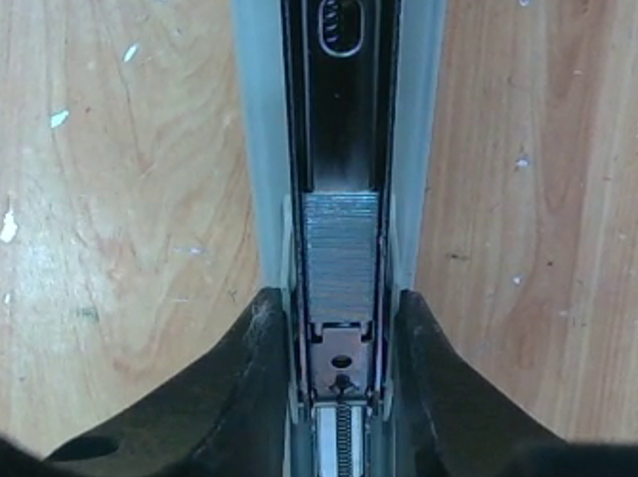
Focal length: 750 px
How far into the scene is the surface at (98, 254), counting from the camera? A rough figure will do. 17 centimeters
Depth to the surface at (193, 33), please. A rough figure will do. 17 centimeters
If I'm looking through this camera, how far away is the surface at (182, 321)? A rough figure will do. 18 centimeters
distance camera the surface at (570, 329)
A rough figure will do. 19 centimeters
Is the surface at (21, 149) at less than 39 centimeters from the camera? yes
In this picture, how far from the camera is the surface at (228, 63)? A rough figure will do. 17 centimeters
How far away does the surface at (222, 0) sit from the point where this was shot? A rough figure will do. 17 centimeters
